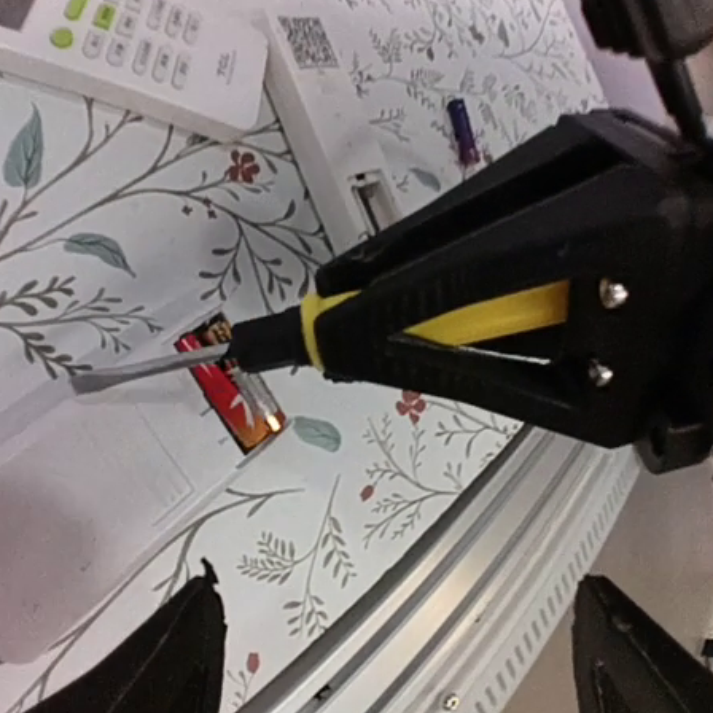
Someone wants to drag the dark blue battery at (457,109) to the white remote at (72,24). Do they drag it right or left in the picture? -> left
The white remote at (72,24) stays put; to reach it, must the dark blue battery at (457,109) move farther from the camera or closer to it? -> closer
As seen in this image, should the gripper go up or down to move toward the white remote at (72,24)? -> up
